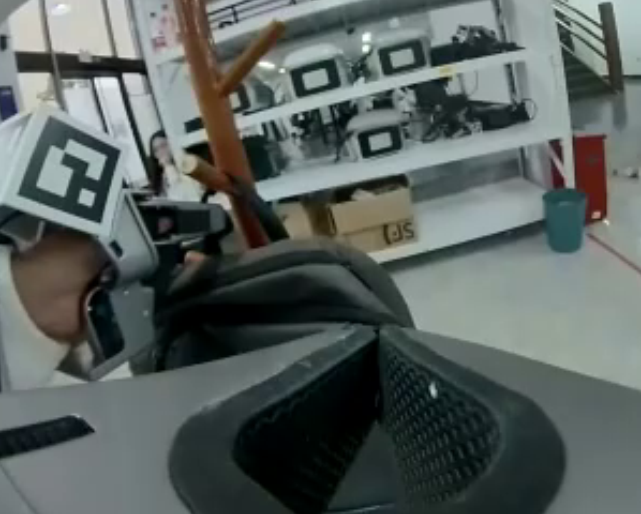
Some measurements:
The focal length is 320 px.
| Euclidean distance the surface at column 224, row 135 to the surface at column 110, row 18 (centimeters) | 743.1 |
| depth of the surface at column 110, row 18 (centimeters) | 477.4 |
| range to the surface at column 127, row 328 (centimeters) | 21.2 |
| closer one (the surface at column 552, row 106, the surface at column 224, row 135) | surface at column 224, row 135 |
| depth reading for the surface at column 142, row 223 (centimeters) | 20.4 |
